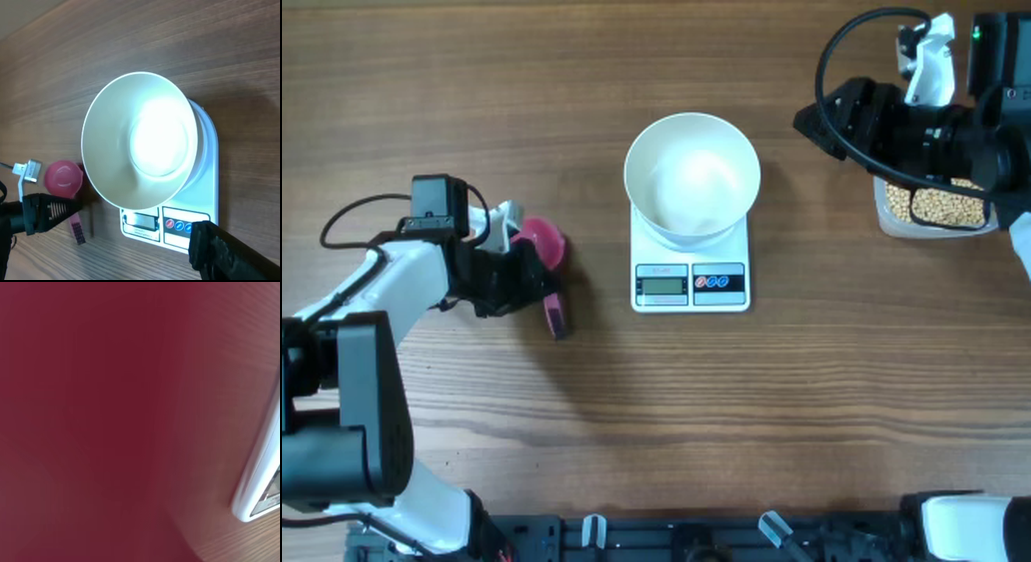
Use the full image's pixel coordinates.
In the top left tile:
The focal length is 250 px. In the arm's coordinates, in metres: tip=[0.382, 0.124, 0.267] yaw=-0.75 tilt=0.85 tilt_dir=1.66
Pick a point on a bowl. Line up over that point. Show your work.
Bowl: pixel (115, 148)
Spot straight below the gripper: (252, 186)
Gap right in the picture ≈ -0.172 m
Gap up in the picture ≈ 0.050 m
Picture right, in the arm's axes = (cos(yaw), sin(yaw)) = (cos(-0.75), sin(-0.75)) = (0.732, -0.682)
Picture up, in the arm's axes = (-sin(yaw), cos(yaw)) = (0.682, 0.732)
Move = gap right · picture right + gap up · picture up = -0.172 · (0.732, -0.682) + 0.050 · (0.682, 0.732) = (-0.092, 0.154) m
Target = tip + move = (0.382, 0.124) + (-0.092, 0.154) = (0.290, 0.278) m
Distance to move = √((-0.092)² + 0.154²) = 0.179 m
Lined up before the move (within 0.02 m)? 0.179 ≥ 0.02, so no
